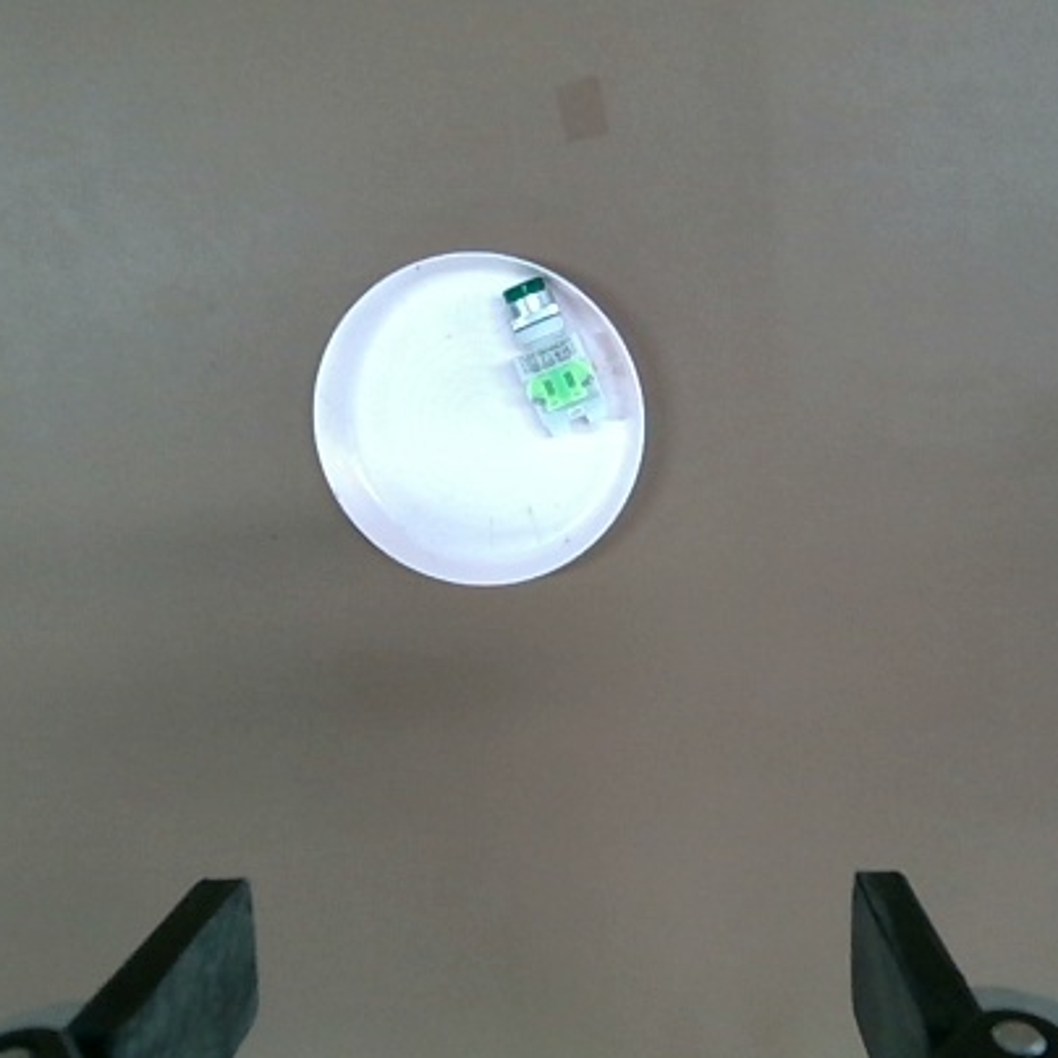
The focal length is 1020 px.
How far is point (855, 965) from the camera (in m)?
0.147
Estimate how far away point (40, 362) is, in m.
0.589
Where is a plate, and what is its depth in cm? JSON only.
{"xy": [443, 464], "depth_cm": 58.4}
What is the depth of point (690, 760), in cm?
61.4
